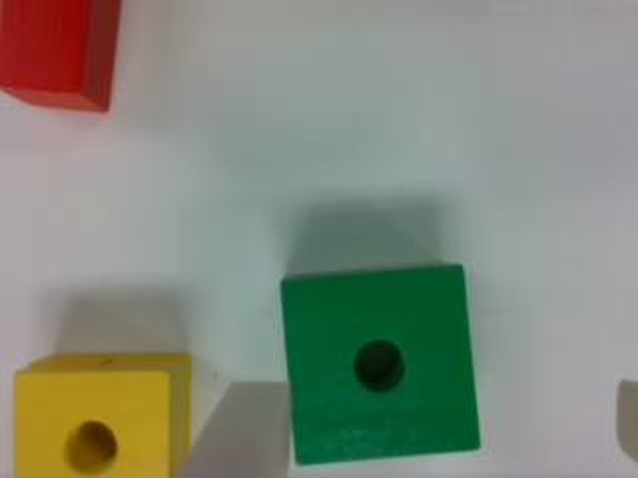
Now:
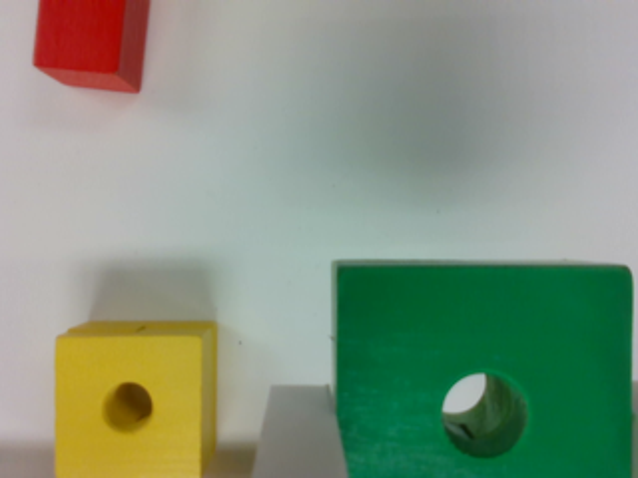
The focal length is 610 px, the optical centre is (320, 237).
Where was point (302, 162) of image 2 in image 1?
[279, 183]
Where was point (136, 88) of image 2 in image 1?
[104, 107]
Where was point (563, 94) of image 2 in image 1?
[553, 110]
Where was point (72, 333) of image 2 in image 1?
[33, 368]
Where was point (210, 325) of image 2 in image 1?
[182, 357]
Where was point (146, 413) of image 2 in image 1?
[111, 453]
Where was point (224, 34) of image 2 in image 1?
[197, 50]
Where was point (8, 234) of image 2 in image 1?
out of view
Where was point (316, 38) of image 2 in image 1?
[293, 54]
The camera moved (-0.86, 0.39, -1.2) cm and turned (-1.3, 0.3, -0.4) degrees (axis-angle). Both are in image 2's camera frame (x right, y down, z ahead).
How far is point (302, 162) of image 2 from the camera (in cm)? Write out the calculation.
In image 1: (279, 183)
Lens distortion: small
Corrected for the turn = (279, 183) rotated by (1.3, -0.3, 0.4) degrees = (276, 169)
Disparity in x = 276 - 302 = -26 px
Pixels from centre = 276 - 320 = -44 px
Depth = (focal length · move right - pixels from centre · move ahead) / disparity = (610 · (-0.86) - (-44) · (-1.2)) / (-26) = (-524.6 - 52.8) / (-26) = -577.4 / (-26) = 22.2 cm
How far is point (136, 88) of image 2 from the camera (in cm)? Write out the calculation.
In image 1: (104, 107)
Lens distortion: small
Corrected for the turn = (104, 107) rotated by (1.3, -0.3, 0.4) degrees = (100, 91)
Disparity in x = 100 - 136 = -36 px
Pixels from centre = 100 - 320 = -220 px
Depth = (focal length · move right - pixels from centre · move ahead) / disparity = (610 · (-0.86) - (-220) · (-1.2)) / (-36) = (-524.6 - 264) / (-36) = -788.6 / (-36) = 21.9 cm
